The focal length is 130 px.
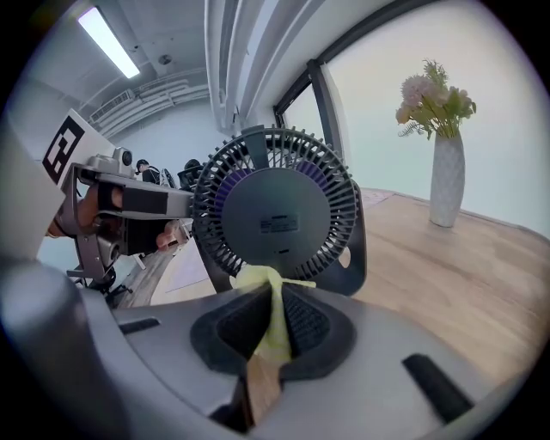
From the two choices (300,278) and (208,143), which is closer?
(300,278)

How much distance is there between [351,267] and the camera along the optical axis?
137mm

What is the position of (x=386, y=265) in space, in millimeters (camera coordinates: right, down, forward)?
(154, 66, 146)

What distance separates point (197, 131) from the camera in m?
2.050

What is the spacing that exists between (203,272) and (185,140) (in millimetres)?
2973

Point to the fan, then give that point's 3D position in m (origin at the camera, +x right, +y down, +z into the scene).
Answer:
[275,216], at (-0.002, -0.002, 0.092)

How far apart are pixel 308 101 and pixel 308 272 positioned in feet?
4.973

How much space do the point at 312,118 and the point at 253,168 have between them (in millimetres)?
1428

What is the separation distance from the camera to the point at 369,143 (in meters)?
0.715

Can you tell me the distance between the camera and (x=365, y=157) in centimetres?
79.4

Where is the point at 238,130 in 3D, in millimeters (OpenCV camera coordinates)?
(-704, -1599, 2012)

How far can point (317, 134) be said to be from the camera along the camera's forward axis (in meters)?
1.129

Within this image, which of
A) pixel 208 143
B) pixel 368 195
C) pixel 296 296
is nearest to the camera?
pixel 296 296

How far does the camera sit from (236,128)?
6.559ft

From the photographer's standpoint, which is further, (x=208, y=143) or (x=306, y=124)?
(x=208, y=143)

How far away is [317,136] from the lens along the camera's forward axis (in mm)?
1143

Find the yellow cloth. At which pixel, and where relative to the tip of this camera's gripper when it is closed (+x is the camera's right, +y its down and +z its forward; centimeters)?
(262, 278), offset (-0.7, 0.1, 0.6)

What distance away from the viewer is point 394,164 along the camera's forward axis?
61.6 cm

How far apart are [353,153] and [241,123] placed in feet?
6.758
